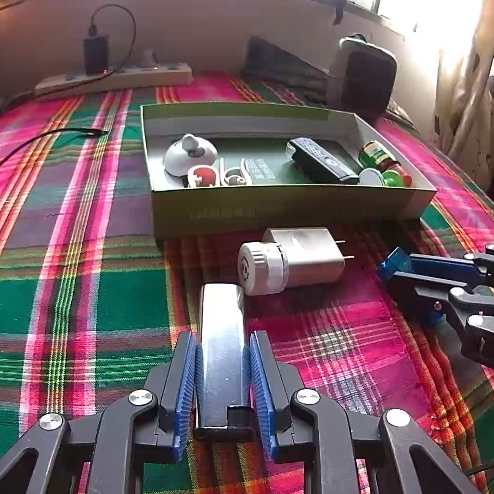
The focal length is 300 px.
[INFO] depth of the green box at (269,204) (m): 0.178
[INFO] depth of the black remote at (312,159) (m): 0.228
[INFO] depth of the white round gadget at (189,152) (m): 0.214
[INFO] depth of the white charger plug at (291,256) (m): 0.154
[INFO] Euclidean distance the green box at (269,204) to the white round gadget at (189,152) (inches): 3.2
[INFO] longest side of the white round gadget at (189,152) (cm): 4.1
